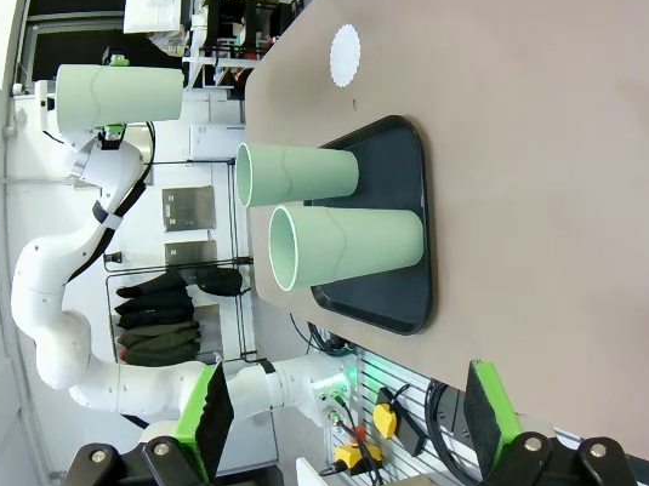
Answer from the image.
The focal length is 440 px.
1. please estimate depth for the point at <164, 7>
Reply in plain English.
It's about 8.7 ft away.
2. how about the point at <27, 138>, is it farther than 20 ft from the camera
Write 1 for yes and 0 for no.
0
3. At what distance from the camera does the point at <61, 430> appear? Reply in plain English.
Somewhere near 11.9 ft.
